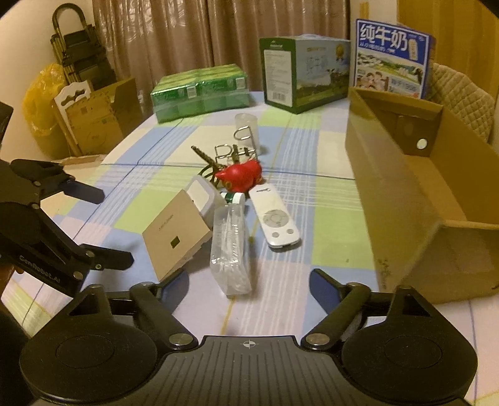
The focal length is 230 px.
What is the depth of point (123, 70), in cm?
145.6
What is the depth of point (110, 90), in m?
0.923
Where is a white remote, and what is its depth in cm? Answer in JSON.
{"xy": [281, 231], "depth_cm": 27.9}
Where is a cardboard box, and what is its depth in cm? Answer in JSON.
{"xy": [307, 68], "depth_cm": 48.8}
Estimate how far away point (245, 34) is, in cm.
117.4
